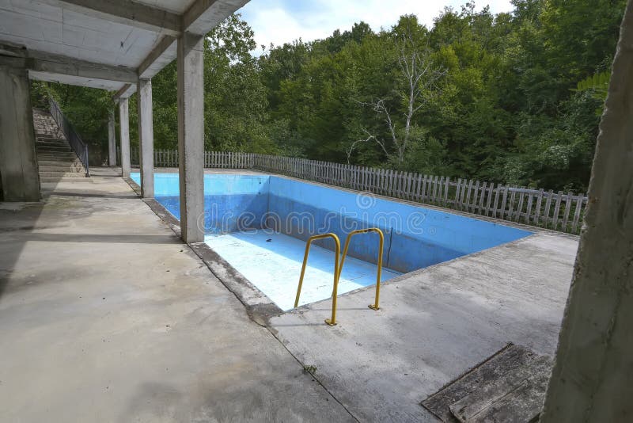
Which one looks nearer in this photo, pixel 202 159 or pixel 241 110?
pixel 202 159

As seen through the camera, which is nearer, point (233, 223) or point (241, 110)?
point (233, 223)

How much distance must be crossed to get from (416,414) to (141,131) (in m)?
9.42

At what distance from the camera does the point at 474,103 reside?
58.8 ft

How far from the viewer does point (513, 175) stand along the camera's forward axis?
13.6 m

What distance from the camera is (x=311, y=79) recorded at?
103 ft

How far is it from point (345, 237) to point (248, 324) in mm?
8729

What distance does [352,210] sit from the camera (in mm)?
11961

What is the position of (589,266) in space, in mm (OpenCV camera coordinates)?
(886, 179, 1083)

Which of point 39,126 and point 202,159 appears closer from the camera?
point 202,159

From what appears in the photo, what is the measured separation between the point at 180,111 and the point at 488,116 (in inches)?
628

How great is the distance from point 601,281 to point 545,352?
2.55 metres

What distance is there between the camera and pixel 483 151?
16719mm

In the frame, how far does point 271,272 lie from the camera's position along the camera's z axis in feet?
31.1

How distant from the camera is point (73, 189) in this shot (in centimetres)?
1034

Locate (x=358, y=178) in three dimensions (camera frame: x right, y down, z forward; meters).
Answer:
(1.67, -1.32, 13.40)

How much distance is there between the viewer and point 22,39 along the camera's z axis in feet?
23.2

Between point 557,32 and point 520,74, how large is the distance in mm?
2509

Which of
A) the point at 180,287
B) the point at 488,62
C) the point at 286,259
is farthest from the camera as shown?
the point at 488,62

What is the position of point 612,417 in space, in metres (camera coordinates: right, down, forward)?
(0.93, 0.65, 1.05)

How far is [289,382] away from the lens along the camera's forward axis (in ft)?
8.02

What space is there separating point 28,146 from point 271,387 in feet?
29.0

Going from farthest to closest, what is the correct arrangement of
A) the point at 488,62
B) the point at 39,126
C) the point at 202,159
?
the point at 488,62, the point at 39,126, the point at 202,159
